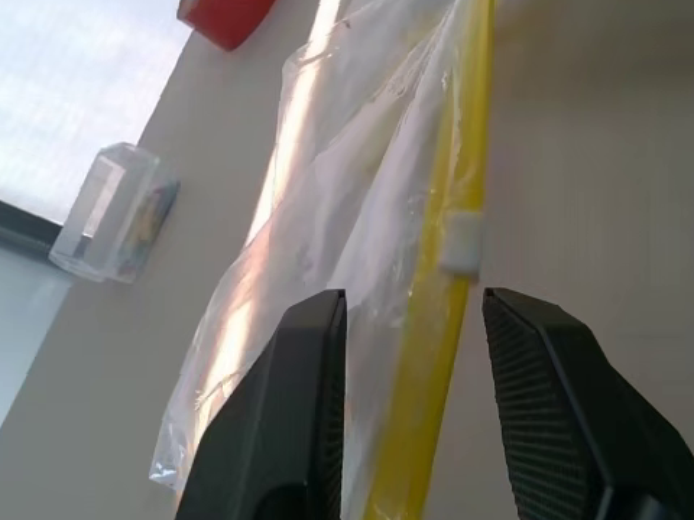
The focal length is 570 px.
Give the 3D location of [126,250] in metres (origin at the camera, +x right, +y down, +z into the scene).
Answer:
(-0.162, -0.007, 0.427)

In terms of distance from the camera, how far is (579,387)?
70 millimetres

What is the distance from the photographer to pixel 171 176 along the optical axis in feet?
1.473

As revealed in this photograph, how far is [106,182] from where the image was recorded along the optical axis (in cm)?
49.5

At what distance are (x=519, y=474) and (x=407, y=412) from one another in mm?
19

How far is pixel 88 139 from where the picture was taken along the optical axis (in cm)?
82.0

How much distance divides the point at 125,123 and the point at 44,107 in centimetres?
10.5

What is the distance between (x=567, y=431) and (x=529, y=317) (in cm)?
2.3

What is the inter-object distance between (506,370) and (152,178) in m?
0.390

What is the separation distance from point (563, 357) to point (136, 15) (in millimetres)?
888

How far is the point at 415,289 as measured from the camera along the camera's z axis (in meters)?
0.105

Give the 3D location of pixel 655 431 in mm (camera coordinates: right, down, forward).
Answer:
(37, 20, 67)

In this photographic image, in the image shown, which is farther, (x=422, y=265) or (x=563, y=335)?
(x=422, y=265)

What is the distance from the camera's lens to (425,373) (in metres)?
0.094

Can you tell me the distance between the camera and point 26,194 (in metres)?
0.797

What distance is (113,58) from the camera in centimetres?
81.5

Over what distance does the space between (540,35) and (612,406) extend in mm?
139

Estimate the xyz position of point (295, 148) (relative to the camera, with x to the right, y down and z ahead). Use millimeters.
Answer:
(-25, -54, 278)

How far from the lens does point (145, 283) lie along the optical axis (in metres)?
0.425
